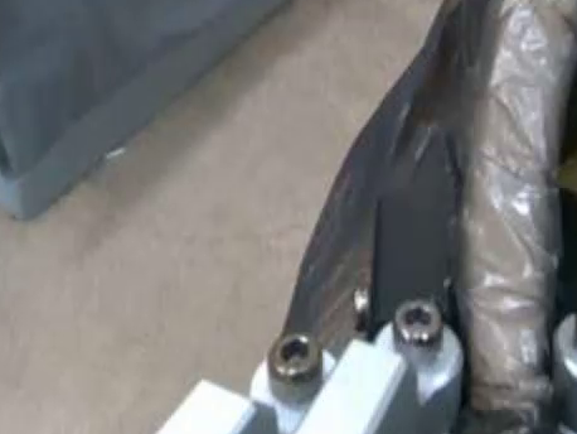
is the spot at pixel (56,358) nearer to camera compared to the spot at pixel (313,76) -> yes
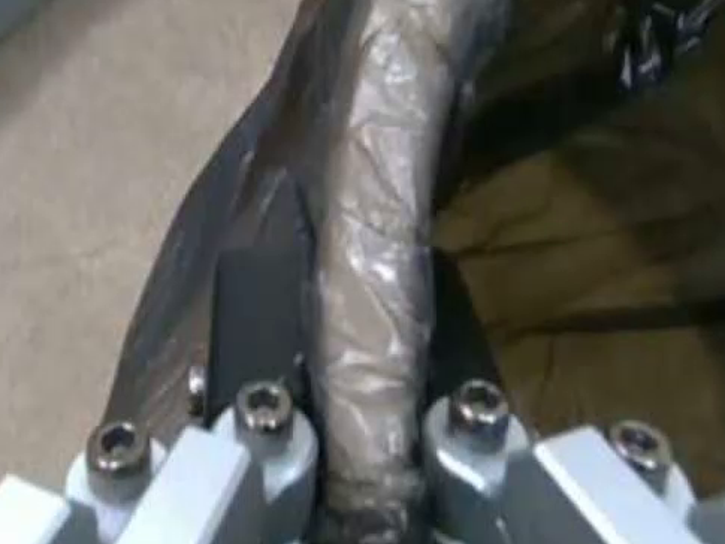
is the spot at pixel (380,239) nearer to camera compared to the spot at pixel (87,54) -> yes
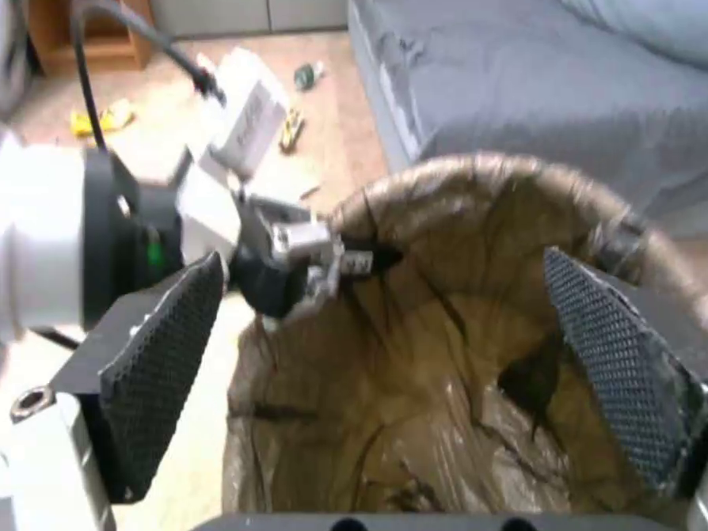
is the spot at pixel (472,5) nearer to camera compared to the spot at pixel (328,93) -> yes
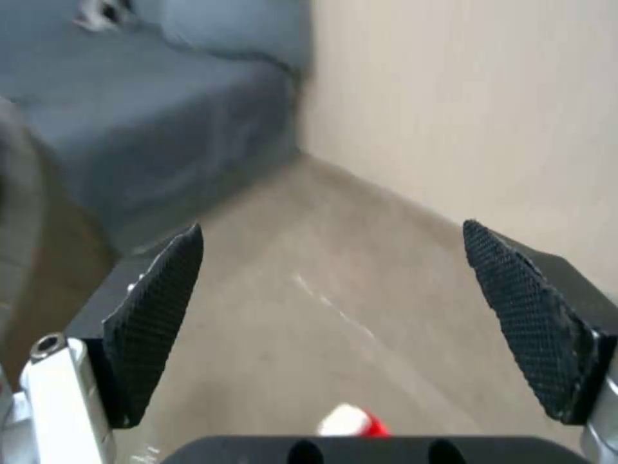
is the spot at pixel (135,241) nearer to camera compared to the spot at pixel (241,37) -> yes
